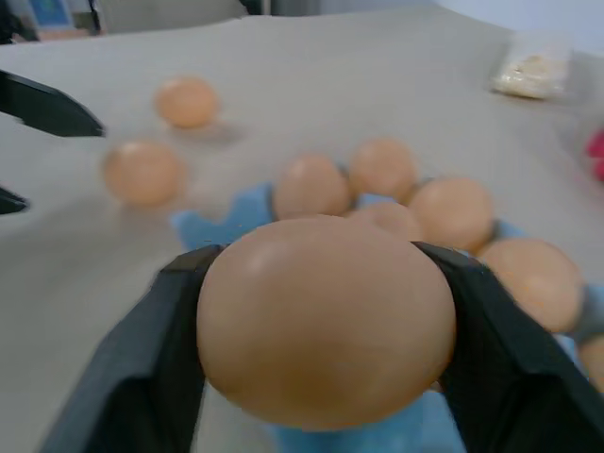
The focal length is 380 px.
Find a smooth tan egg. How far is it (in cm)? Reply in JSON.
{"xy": [332, 330], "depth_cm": 6.4}
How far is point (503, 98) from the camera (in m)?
0.38
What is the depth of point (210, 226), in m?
0.19
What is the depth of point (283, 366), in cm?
6.4
